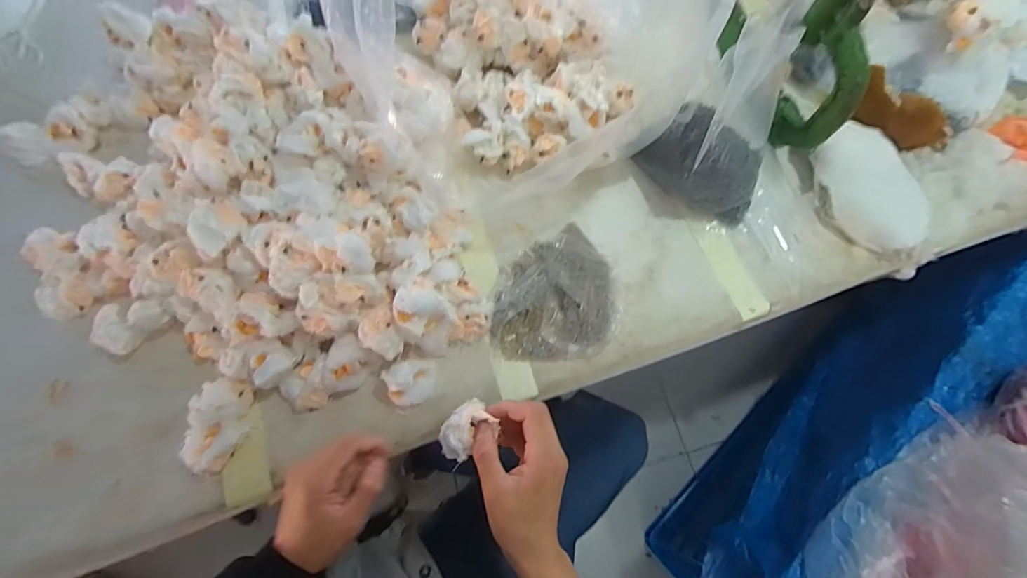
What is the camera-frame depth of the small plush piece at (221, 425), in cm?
48.7
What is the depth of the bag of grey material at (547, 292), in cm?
56.0
